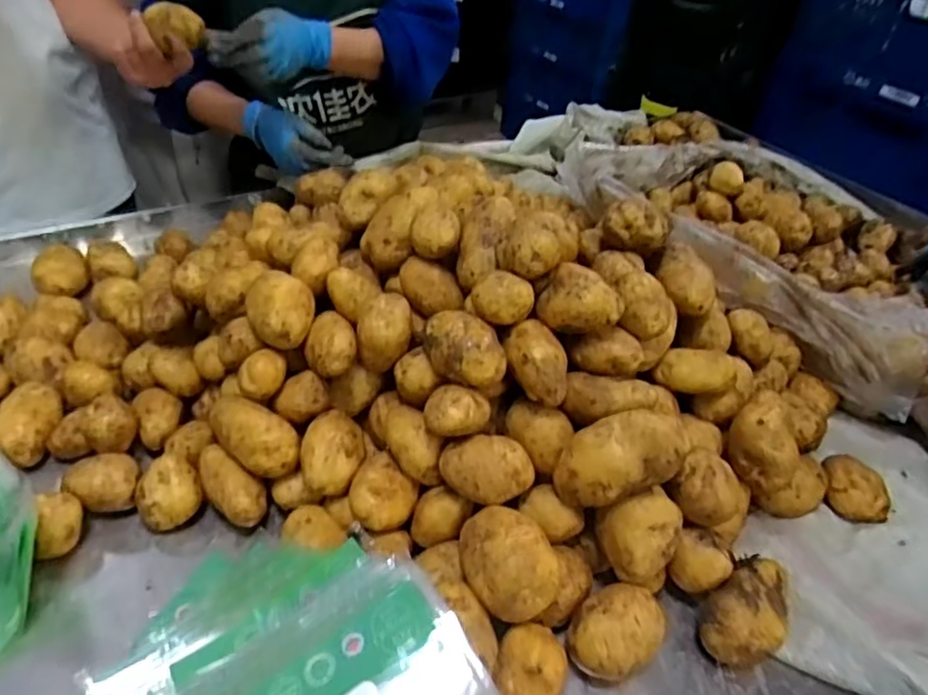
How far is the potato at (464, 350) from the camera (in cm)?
58.2
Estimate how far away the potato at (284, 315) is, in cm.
63.5
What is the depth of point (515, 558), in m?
0.499
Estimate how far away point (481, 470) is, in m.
0.537
